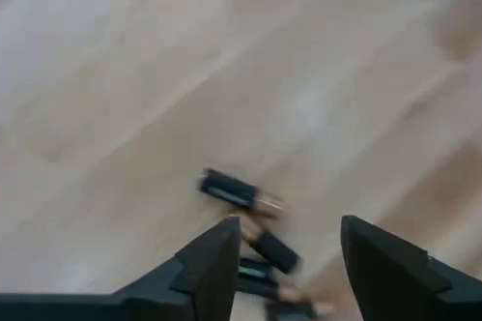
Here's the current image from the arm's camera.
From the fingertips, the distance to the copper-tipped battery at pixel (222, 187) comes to 7.5cm.
